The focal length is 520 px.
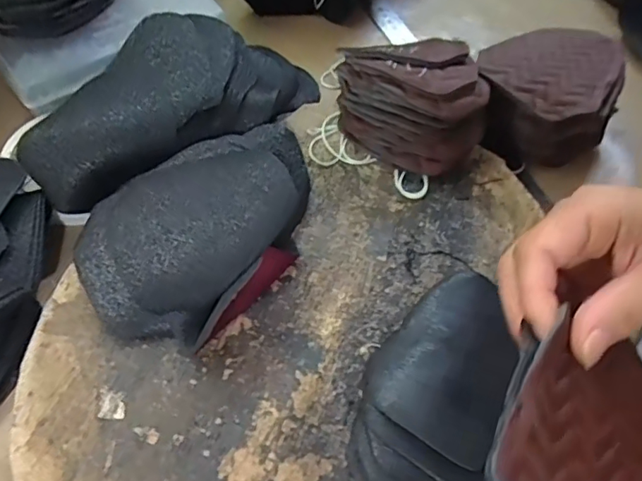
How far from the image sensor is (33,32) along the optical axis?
0.339 metres

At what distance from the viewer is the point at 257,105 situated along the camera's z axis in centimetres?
34.0

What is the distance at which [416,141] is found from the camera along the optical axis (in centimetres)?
34.9

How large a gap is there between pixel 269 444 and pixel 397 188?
18.6 centimetres

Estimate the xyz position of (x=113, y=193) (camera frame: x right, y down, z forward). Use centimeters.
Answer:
(-12.4, -2.8, 30.9)

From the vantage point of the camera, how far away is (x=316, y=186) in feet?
1.158

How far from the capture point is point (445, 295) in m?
0.302

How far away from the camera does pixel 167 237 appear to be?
0.283 metres

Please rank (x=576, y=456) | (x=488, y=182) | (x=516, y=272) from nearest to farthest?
(x=576, y=456) → (x=516, y=272) → (x=488, y=182)

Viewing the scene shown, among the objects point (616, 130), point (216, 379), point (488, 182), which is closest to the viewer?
point (216, 379)

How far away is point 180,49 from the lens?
1.095ft

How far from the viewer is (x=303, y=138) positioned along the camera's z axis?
37.6cm

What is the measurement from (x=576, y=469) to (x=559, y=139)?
237 mm

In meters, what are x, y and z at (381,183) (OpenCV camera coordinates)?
(0.042, -0.040, 0.361)

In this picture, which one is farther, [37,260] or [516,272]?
[37,260]

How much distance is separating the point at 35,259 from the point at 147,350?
0.264ft

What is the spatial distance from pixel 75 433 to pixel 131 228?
0.108 m

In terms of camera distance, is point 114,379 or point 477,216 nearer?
point 114,379

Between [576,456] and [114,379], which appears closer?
[576,456]

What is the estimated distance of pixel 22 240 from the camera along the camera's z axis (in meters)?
0.286

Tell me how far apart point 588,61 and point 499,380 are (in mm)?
234

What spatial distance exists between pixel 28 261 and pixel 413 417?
8.76 inches

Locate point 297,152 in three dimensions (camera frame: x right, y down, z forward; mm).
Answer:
(-15, -56, 327)
